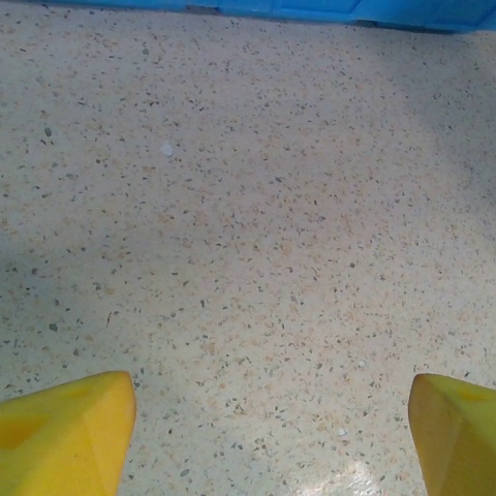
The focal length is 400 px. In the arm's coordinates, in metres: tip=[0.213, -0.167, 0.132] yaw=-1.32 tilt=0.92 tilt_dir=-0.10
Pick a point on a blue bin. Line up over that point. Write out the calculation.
Blue bin: at (450, 16)
Where the gripper would land: (170, 399)
Offset right in the picture ≈ 0.202 m
Offset up in the picture ≈ 0.312 m
Picture right, in the arm's axes = (cos(yaw), sin(yaw)) = (cos(-1.32), sin(-1.32)) = (0.248, -0.969)
Picture up, in the arm's axes = (-sin(yaw), cos(yaw)) = (0.969, 0.248)
Move = offset right × picture right + offset up × picture up = 0.202 × (0.248, -0.969) + 0.312 × (0.969, 0.248) = (0.352, -0.118) m
Target = tip + move = (0.213, -0.167) + (0.352, -0.118) = (0.565, -0.285) m
Distance to move = √(0.352² + (-0.118)²) = 0.371 m
Lined up before moving (within 0.02 m)? 0.371 ≥ 0.02, so no
